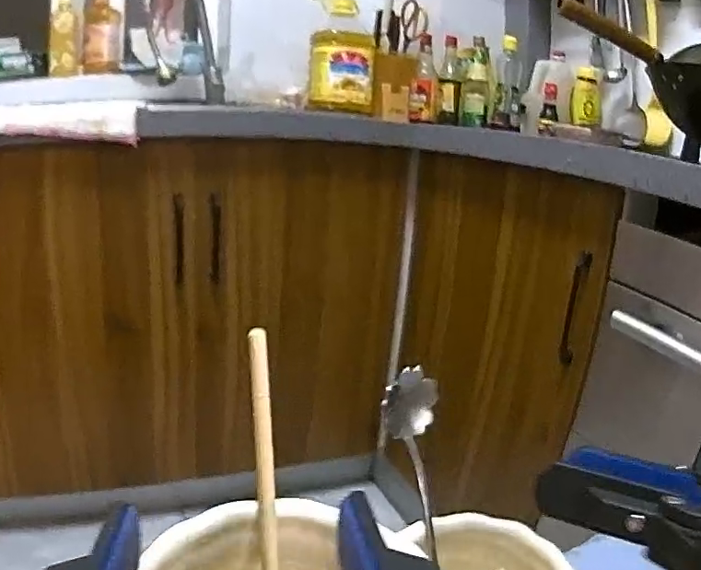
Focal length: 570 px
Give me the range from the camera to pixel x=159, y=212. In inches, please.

34.4 in

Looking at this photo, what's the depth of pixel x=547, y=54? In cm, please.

138.9 cm

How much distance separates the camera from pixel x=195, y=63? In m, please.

1.293 m

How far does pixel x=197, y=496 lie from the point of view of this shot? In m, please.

1.064 m

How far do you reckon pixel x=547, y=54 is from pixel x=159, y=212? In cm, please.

111.5 cm

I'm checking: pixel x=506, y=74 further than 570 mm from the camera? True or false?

true

